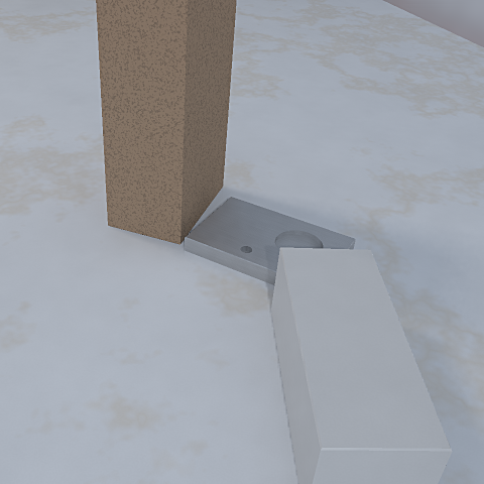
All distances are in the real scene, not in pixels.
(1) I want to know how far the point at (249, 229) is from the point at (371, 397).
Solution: 18.1 centimeters.
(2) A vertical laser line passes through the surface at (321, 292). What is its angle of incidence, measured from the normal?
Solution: 0 deg.
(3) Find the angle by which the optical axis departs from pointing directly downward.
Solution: 55 deg.
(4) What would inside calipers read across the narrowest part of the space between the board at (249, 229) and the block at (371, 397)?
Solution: 0.8 centimeters.
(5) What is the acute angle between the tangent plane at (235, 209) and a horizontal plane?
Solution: 0 deg.
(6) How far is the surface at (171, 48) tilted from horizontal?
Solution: 90 deg.
